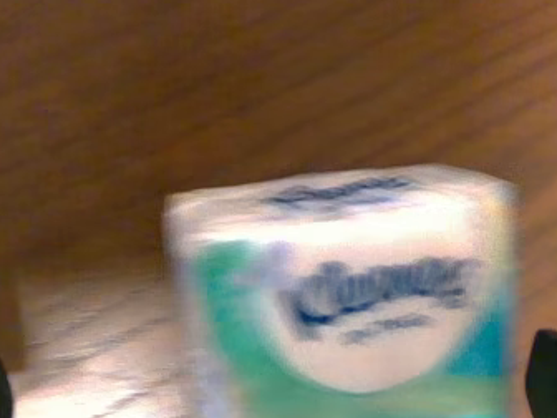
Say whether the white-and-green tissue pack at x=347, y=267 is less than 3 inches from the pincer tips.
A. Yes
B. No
A.
